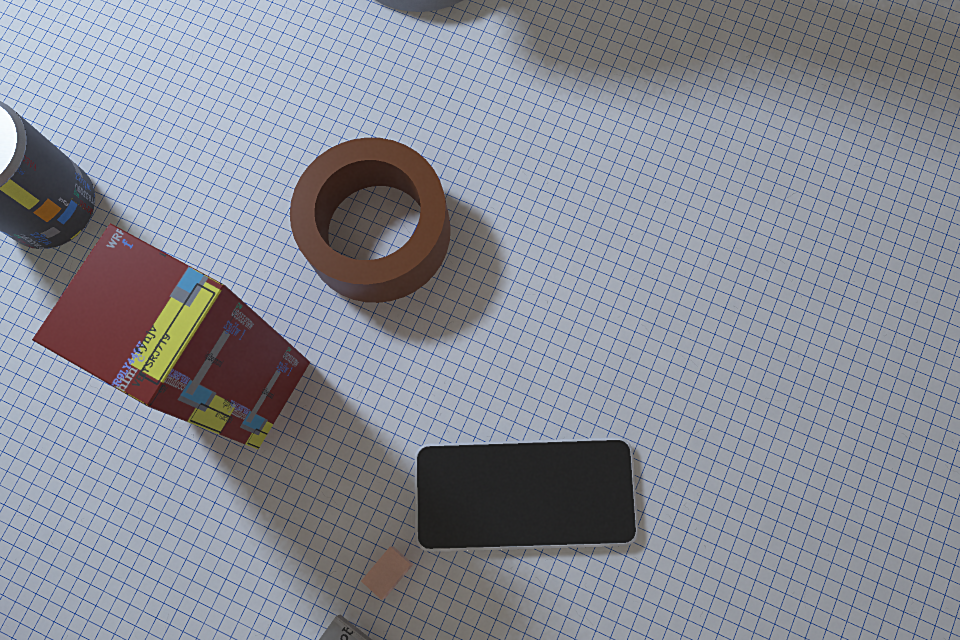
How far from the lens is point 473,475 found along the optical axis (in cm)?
63.1

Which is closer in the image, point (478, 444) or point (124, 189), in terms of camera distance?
point (478, 444)

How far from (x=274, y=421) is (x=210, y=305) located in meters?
0.201

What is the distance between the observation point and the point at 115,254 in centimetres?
47.8

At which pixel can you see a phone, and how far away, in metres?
(525, 494), 0.627 metres

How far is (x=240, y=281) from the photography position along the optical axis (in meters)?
0.683

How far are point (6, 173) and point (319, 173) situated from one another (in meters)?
0.204

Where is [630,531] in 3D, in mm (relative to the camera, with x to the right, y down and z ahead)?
(103, 145, 617)

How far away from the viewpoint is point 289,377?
0.637 meters

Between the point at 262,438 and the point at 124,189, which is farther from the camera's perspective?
the point at 124,189

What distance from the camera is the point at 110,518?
64.3 centimetres

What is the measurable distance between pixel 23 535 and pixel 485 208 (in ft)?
1.342

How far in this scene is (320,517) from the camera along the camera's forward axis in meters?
0.637

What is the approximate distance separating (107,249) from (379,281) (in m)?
0.196

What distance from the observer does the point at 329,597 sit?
62.3cm

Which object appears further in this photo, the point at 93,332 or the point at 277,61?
the point at 277,61

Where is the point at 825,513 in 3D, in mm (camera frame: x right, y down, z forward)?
(238, 133, 623)

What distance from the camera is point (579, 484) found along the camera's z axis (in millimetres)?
627
